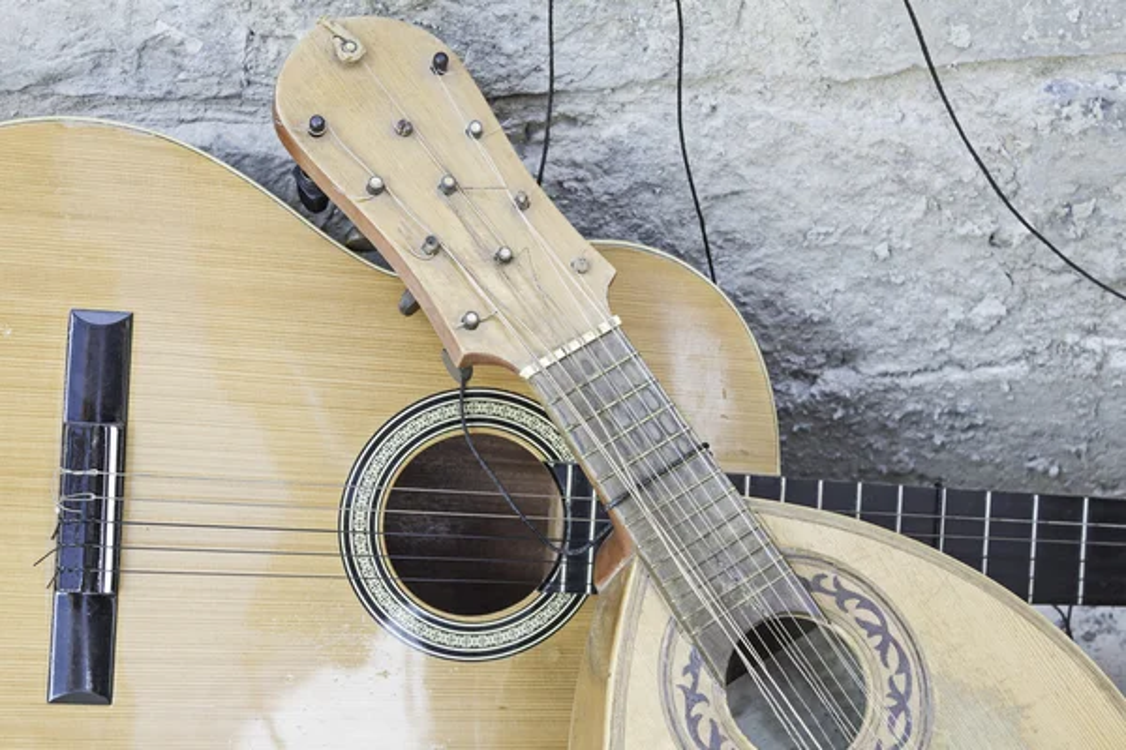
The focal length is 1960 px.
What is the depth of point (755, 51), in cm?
109.5
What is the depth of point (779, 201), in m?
1.11
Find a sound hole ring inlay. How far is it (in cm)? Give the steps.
Location: (372, 514)
Edge pixels: (436, 394), (453, 659)
Apparent size = sqrt((453 - 436)^2 + (659 - 394)^2) = 266 px
Real size: about 13.1 cm
Depth = focal length * real size / apparent size = 1960 * 13.1 / 266 = 96.5 cm
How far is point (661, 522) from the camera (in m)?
0.90
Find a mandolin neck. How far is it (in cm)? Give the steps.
Location: (667, 494)
Edge pixels: (565, 347), (753, 625)
Apparent size = sqrt((753 - 565)^2 + (625 - 347)^2) = 336 px
Real size: about 15.6 cm
Depth = focal length * real size / apparent size = 1960 * 15.6 / 336 = 91.0 cm
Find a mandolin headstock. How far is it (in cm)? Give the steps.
Location: (440, 190)
Edge pixels: (308, 36), (563, 344)
Apparent size = sqrt((563 - 308)^2 + (344 - 36)^2) = 400 px
Real size: about 18.9 cm
Depth = focal length * real size / apparent size = 1960 * 18.9 / 400 = 92.6 cm
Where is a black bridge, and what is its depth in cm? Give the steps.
Location: (89, 509)
Edge pixels: (77, 700), (100, 314)
Apparent size = sqrt((100 - 77)^2 + (700 - 314)^2) = 387 px
Real size: about 18.3 cm
Depth = focal length * real size / apparent size = 1960 * 18.3 / 387 = 92.7 cm
